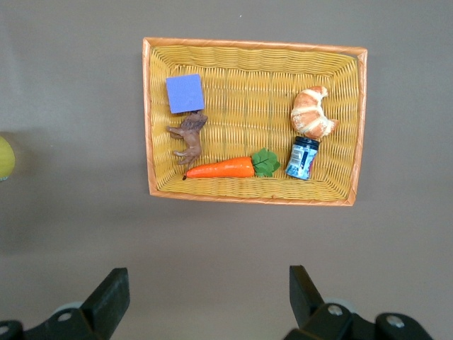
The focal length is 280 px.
Question: If a laser dot intended for the carrot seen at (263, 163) fell on the purple cube seen at (185, 90), would the dot be off to the left or right of where it should be?
Answer: left

Question: From the camera's view, the carrot is on which side of the purple cube seen at (185, 90): left or right?
Answer: right

